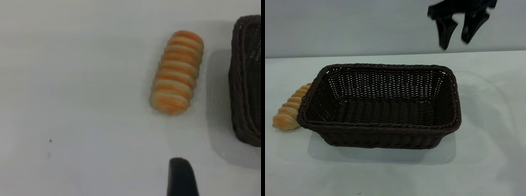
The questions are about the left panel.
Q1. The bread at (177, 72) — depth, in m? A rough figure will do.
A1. Estimated at 0.50 m.

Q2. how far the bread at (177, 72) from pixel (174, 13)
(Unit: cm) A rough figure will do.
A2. I'd say 15 cm.

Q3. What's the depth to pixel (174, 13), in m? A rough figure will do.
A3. The camera is 0.60 m from pixel (174, 13).

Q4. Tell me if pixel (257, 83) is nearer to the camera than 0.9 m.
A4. yep

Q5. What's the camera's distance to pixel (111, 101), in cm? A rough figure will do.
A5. Its depth is about 52 cm.

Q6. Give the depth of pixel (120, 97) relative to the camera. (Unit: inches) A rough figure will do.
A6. Looks like 20 in.

